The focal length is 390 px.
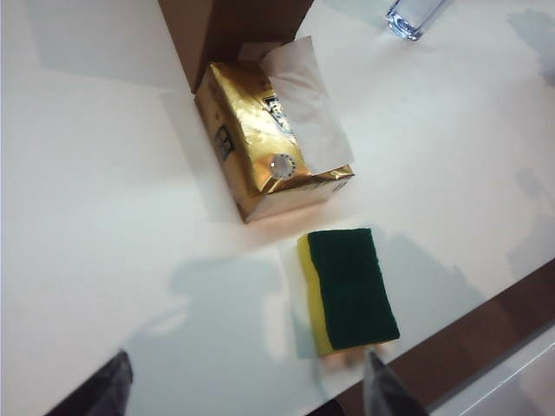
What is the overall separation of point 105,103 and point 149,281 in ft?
0.545

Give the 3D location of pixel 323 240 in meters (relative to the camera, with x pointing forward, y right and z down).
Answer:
(0.352, 0.035, 0.028)

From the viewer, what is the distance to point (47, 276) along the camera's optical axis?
0.934ft

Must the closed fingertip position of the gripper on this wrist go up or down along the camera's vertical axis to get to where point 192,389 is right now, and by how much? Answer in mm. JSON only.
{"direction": "down", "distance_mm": 96}

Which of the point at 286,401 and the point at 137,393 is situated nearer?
the point at 137,393

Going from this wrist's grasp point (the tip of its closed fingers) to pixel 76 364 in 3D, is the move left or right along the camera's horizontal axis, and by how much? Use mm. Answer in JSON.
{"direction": "left", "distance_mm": 134}

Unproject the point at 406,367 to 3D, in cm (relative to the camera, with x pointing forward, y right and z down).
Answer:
(37.4, 11.5, 15.0)

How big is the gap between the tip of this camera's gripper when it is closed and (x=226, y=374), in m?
0.231

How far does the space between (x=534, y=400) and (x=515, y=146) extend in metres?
0.342

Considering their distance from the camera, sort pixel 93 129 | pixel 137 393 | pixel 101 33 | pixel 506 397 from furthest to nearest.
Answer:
pixel 506 397 > pixel 101 33 > pixel 93 129 > pixel 137 393

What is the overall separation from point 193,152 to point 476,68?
0.486 meters

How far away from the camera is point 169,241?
0.328 metres

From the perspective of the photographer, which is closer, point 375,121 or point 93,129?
point 93,129

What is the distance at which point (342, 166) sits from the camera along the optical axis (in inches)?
14.32

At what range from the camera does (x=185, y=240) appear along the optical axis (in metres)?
0.333

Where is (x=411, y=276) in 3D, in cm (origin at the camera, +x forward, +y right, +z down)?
(41.1, 13.2, 7.0)

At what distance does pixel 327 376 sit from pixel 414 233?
187 millimetres

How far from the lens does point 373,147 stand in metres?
0.463

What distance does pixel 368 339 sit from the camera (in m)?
0.330

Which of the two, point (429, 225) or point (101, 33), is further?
point (429, 225)

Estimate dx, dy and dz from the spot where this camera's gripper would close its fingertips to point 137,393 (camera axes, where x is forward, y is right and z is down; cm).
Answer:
(18.4, -9.5, 9.2)

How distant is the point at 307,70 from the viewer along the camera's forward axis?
379 millimetres

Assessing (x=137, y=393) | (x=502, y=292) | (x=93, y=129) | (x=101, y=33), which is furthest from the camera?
(x=502, y=292)

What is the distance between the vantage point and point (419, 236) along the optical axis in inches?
17.21

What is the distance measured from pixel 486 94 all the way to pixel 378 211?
1.045 feet

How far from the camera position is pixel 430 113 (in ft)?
1.734

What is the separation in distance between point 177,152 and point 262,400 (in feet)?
0.733
